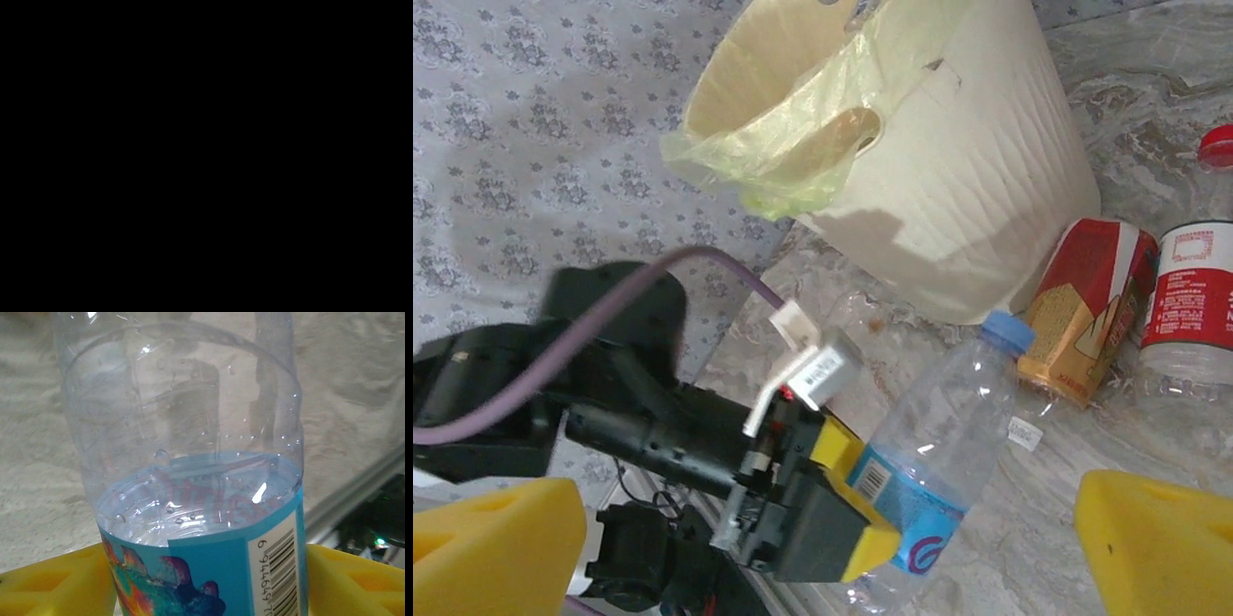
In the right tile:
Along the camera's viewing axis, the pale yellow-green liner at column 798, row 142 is 29.0 cm out.
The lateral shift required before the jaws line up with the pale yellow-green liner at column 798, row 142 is 1.6 cm left.
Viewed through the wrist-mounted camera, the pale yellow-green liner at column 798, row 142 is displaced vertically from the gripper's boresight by 3.6 cm up.
